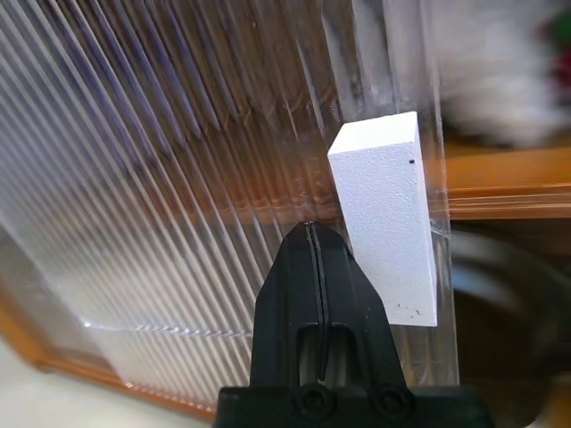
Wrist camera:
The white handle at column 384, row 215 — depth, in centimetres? The white handle at column 384, row 215 sits about 8.1 cm away.
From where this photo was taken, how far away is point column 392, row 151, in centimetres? Approximately 7.5 cm.
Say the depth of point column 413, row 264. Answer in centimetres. That's 8.5 cm.
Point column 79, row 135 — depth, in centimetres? Roughly 16.4 cm.
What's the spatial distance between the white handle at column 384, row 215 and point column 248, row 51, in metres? Looks like 0.061 m.
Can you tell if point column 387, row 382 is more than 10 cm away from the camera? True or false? false
